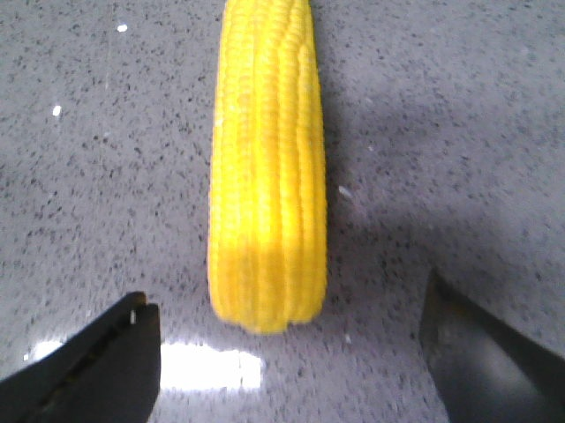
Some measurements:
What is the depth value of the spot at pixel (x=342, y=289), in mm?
It's 213 millimetres away.
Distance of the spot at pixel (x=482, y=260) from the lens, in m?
It's about 0.215 metres away.
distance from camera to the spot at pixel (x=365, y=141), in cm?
Around 22.4 centimetres.
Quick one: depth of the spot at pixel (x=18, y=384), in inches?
Roughly 2.9 inches.
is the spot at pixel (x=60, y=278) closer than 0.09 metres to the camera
no
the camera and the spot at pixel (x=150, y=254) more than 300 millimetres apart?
no
